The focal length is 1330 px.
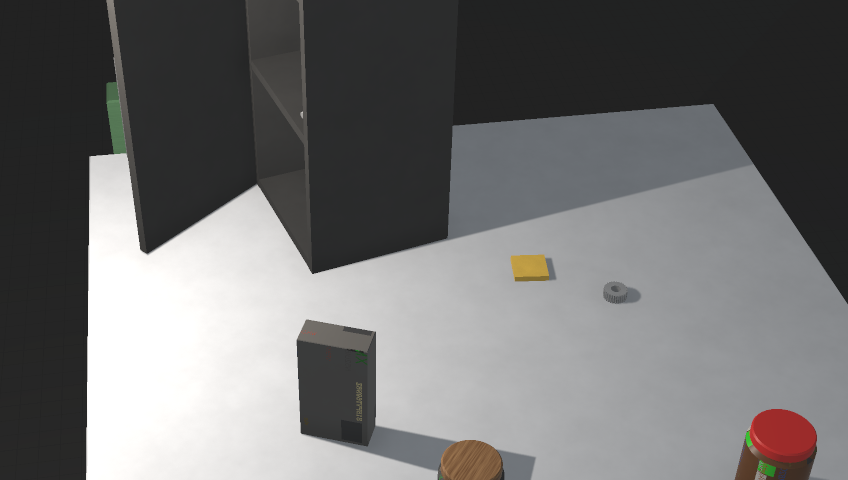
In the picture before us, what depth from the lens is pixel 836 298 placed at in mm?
1914

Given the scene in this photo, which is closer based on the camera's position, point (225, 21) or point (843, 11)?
point (225, 21)

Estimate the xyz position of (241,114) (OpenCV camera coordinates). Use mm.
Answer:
(-274, -188, 1995)

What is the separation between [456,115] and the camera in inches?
152.35

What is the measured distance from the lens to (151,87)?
5.958 feet

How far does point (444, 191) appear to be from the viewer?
194.4cm

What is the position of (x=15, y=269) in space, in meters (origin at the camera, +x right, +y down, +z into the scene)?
(-1.004, 0.072, 3.268)

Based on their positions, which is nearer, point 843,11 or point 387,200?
point 387,200

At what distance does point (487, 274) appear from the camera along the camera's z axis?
193.7cm

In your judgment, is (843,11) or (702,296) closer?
(702,296)

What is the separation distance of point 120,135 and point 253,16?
100.5 centimetres

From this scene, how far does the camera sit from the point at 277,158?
207.5 cm

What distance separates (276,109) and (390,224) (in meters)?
0.262

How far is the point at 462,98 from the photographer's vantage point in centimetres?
394.4

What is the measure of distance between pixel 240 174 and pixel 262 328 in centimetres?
31.9

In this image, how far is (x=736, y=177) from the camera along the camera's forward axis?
2147 millimetres

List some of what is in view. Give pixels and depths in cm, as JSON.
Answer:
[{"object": "gear", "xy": [615, 292], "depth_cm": 189.0}, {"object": "box", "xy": [337, 382], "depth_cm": 160.6}]

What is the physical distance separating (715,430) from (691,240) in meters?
0.397
